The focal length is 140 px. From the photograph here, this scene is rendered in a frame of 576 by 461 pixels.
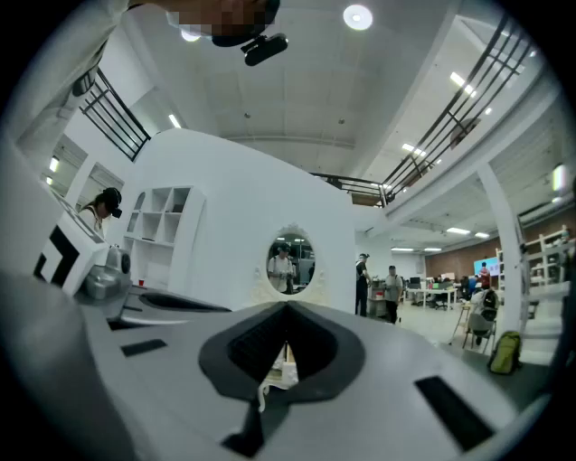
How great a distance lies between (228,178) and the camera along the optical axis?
1.46 m

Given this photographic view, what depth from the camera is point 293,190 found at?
1.42 metres

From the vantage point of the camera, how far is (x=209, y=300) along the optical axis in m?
1.11

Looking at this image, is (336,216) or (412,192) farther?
(412,192)

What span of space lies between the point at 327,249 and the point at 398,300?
120.98 inches

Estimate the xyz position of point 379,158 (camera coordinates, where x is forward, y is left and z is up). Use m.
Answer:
(4.067, -3.287, 2.608)

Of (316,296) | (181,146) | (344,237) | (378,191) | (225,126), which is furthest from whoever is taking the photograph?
(225,126)

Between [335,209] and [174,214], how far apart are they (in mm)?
1605

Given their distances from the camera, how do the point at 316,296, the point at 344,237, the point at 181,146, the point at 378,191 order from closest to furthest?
the point at 316,296, the point at 344,237, the point at 181,146, the point at 378,191

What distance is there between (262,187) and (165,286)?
4.527 feet

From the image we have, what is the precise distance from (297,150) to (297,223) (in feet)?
14.74

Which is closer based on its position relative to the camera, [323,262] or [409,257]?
[323,262]

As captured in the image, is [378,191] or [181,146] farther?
[378,191]

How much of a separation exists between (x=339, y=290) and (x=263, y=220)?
0.98 m

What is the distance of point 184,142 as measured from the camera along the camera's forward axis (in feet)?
5.22

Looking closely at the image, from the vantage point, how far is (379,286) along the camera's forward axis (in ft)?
10.81

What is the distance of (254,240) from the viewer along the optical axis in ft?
4.14

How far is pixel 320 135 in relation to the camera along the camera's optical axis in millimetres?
4039

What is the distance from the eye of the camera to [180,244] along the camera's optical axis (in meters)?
1.08

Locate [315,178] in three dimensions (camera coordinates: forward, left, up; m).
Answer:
(1.485, -0.308, 0.593)

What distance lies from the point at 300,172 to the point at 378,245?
12.526 ft

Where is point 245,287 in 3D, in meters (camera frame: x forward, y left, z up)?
(1.144, 0.382, -0.516)

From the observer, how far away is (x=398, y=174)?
9.070ft
